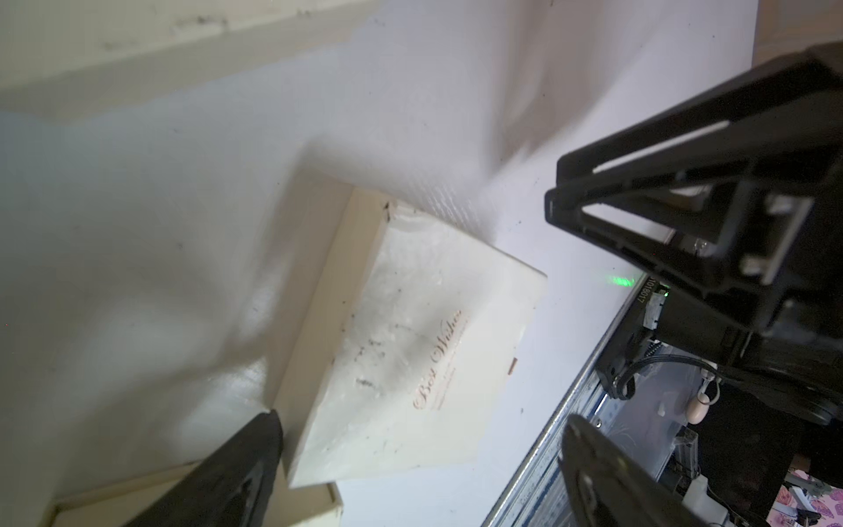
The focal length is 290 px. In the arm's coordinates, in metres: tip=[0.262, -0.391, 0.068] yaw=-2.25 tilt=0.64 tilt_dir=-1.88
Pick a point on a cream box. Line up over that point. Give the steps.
Cream box: at (411, 328)
Where the gripper would land: (390, 393)
Error right in the picture ≈ 0.008 m
Error up in the picture ≈ 0.023 m
Picture right, in the arm's axes = (cos(yaw), sin(yaw)) = (cos(-2.25), sin(-2.25)) = (-0.628, -0.778)
Picture up, in the arm's axes = (-sin(yaw), cos(yaw)) = (0.778, -0.628)
Move = error right × picture right + error up × picture up = 0.008 × (-0.628, -0.778) + 0.023 × (0.778, -0.628) = (0.013, -0.021) m
New position = tip + move = (0.262, -0.391) + (0.013, -0.021) = (0.275, -0.412) m
Length of the move = √(0.013² + (-0.021)²) = 0.025 m
Lined up already (within 0.02 m)? 0.025 ≥ 0.02, so no
